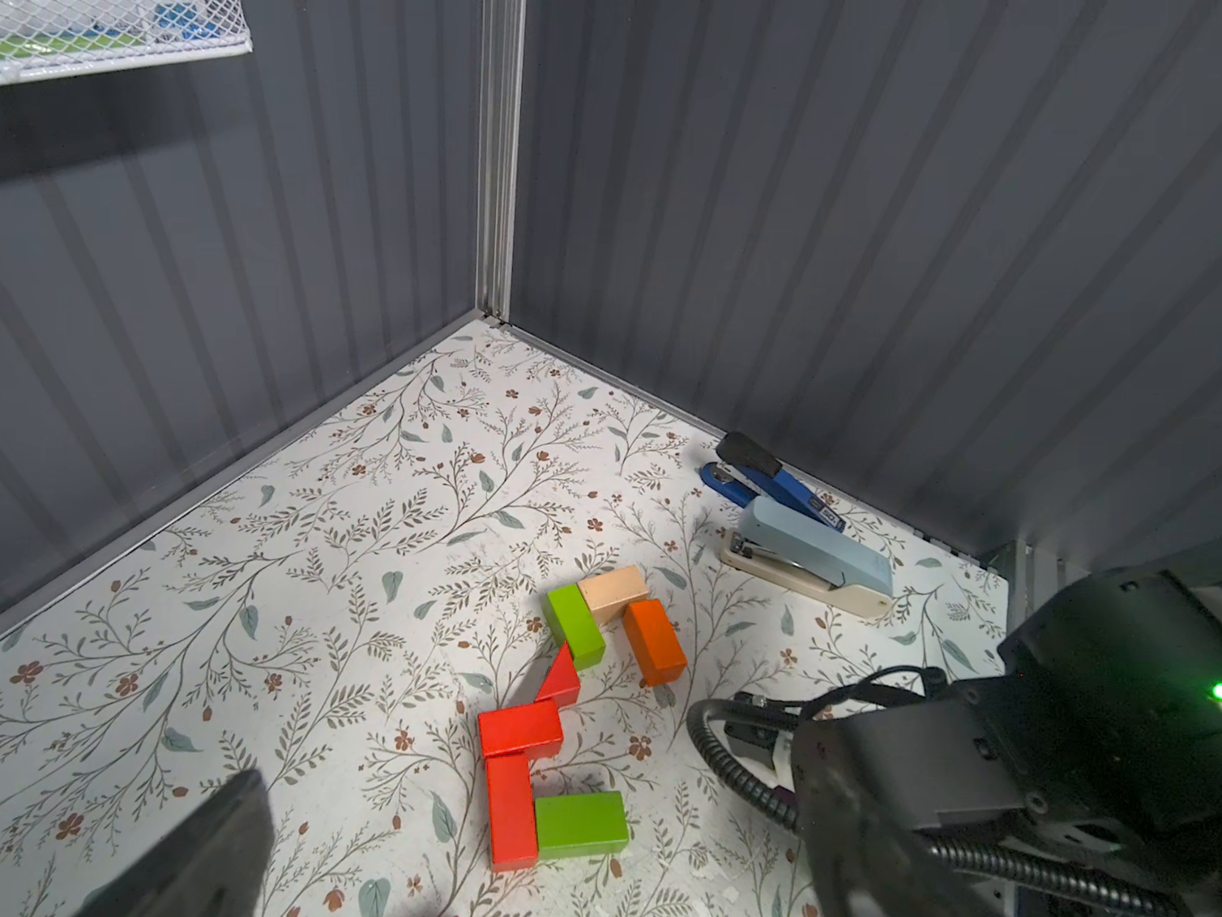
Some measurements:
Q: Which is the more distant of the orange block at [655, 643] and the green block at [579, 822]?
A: orange block
